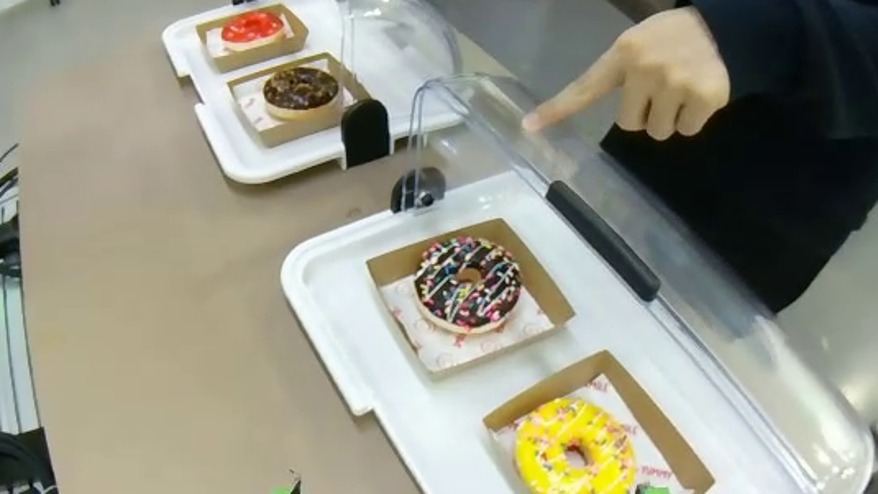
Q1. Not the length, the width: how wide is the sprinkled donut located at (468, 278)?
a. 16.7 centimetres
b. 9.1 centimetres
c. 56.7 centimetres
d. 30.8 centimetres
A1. b

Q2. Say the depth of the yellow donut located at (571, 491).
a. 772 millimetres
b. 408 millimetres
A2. b

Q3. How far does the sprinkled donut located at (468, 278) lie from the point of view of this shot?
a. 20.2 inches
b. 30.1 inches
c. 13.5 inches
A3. a

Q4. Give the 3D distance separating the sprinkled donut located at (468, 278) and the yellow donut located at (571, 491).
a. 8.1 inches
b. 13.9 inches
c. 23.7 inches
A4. a

